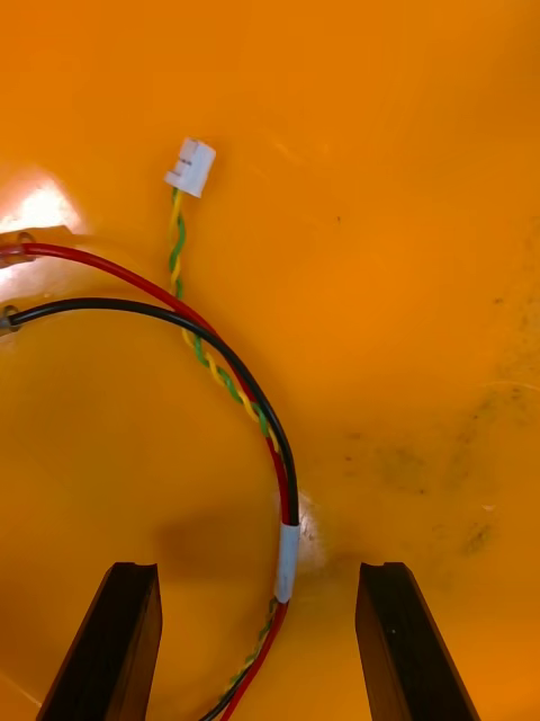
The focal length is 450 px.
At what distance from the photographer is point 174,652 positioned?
0.122 meters

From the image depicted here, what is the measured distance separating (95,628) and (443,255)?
9.5 centimetres

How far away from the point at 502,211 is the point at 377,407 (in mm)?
43

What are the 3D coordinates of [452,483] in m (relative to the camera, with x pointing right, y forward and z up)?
(0.043, 0.099, -0.028)

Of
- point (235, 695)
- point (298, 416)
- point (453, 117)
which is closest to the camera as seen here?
point (453, 117)

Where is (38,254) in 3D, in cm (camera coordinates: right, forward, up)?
(-3.9, 7.8, 1.9)

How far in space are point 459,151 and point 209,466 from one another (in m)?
0.078

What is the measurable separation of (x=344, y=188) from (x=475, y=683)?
0.139m

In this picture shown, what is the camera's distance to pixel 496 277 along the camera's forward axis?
8.2 cm

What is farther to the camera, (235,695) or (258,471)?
(235,695)

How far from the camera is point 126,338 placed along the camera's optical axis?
0.088 metres

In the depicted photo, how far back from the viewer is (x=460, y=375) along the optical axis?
8.9 cm

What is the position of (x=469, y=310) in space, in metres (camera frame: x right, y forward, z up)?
(0.040, 0.084, 0.009)

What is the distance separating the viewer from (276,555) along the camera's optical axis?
10.8 cm

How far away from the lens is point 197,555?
0.356ft

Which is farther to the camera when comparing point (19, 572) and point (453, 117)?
point (19, 572)

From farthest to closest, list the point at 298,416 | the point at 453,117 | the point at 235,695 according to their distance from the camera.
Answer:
the point at 235,695
the point at 298,416
the point at 453,117

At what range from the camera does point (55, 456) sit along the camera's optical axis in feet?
0.323

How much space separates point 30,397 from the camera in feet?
0.305

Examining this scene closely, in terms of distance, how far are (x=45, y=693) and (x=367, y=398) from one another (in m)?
0.131

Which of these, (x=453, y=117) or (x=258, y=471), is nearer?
(x=453, y=117)

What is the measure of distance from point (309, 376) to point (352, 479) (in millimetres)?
27

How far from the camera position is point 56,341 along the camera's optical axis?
88 mm
